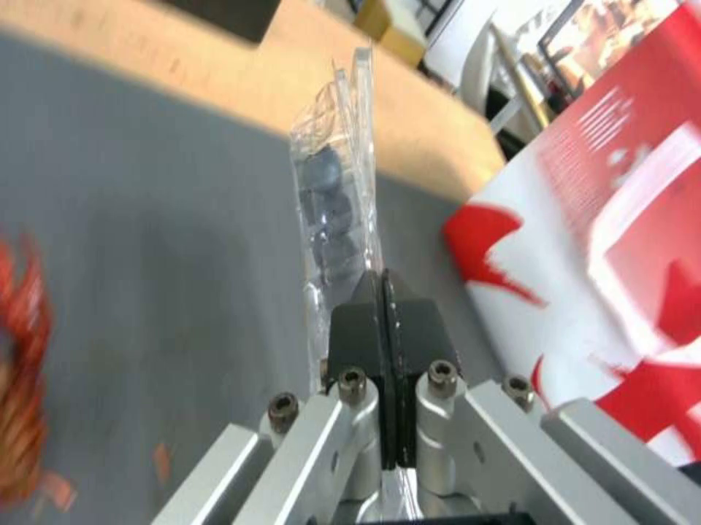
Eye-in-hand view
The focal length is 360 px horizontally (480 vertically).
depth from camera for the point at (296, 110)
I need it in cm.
45.1 cm.
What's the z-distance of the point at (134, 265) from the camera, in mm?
About 254 mm from the camera.
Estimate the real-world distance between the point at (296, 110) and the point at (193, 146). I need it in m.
The distance is about 0.157 m.
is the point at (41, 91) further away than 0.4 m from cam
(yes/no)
no
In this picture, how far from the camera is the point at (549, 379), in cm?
Close to 38.6 cm.
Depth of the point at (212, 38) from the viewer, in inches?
Approximately 16.0 in.
